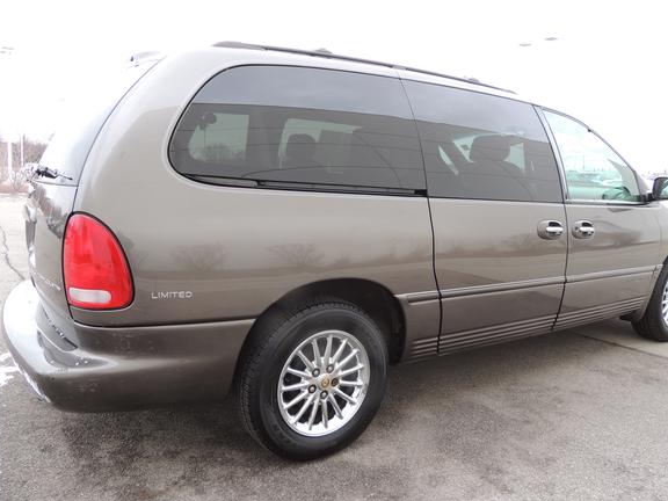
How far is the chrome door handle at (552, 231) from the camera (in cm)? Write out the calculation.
Edges: (537, 229), (564, 229)
Physical size ~ 14.7 cm
Size in the image = 564 - 537 = 27 px
Focal length ~ 510 px
Distance from the camera = focal length * physical size / size in the image = 510 * 14.7 / 27 = 277.7 cm
